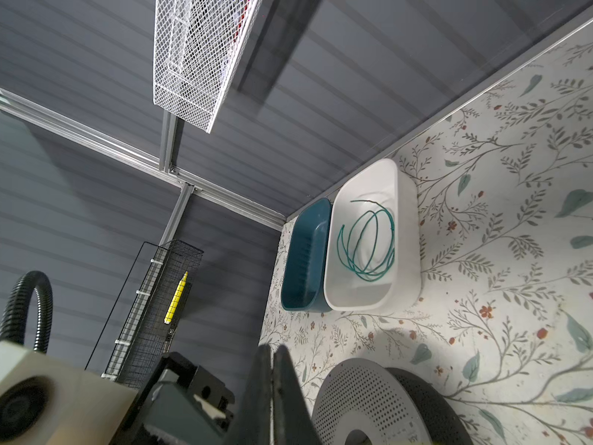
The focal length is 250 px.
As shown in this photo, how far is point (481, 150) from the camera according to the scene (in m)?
0.375

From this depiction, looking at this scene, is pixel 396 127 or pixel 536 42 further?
pixel 396 127

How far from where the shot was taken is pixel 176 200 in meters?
0.817

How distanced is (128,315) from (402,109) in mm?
813

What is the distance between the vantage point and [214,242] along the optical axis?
0.847 m

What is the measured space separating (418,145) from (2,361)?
0.551 meters

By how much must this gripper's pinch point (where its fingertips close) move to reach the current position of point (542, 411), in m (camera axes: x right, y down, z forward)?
(0.224, 0.107, 0.149)

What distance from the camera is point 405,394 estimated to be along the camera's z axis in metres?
0.278

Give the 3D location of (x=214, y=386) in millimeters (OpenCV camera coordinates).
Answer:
(-59, 110, 175)

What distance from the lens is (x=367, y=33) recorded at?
1.299 ft

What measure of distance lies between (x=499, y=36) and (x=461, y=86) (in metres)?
0.077

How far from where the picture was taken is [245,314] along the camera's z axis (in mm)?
835

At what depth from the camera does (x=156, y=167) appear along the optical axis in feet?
2.596

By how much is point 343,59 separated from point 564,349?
1.455ft

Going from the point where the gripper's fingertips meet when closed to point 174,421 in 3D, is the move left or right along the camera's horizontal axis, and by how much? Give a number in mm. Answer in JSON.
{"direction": "left", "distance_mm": 49}

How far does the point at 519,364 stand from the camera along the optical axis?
267mm

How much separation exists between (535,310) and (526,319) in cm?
1.2

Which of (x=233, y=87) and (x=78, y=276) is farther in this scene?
(x=78, y=276)

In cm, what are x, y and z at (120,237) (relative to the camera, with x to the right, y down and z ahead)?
(-53.2, 4.1, 70.3)

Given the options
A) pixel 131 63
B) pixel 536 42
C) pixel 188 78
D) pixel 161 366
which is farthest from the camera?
pixel 131 63

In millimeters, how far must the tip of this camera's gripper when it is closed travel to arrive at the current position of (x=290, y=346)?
576

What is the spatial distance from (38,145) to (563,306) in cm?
111.4

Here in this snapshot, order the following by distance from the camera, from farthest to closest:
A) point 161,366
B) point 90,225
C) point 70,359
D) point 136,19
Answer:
1. point 90,225
2. point 70,359
3. point 136,19
4. point 161,366

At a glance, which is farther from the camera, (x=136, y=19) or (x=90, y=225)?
(x=90, y=225)

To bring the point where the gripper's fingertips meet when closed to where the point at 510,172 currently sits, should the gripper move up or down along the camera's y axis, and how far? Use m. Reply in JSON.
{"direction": "up", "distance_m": 0.106}

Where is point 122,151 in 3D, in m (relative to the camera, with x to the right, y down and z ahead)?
(-0.565, -0.214, 0.752)

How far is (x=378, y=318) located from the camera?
1.394ft
